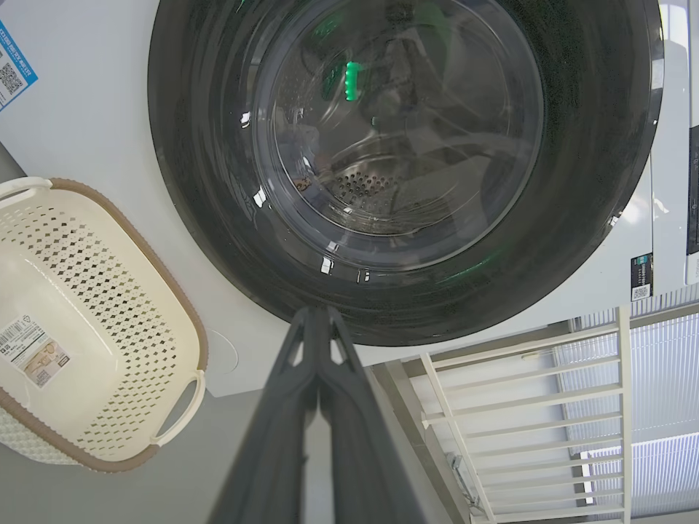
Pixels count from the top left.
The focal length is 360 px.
> Estimate depth: the white rack at (517,407). Use mm.
The white rack at (517,407) sits about 1561 mm away.
> Measure the straight-line distance from the spot at pixel (585,296) to the white rack at (517,407). Use mm.
1350 mm or so.
> Check: the spot at pixel (598,330) nearer than 600 mm to camera? True or false?
false
> What distance is the spot at pixel (212,275) from the camera at in mm?
465 mm.
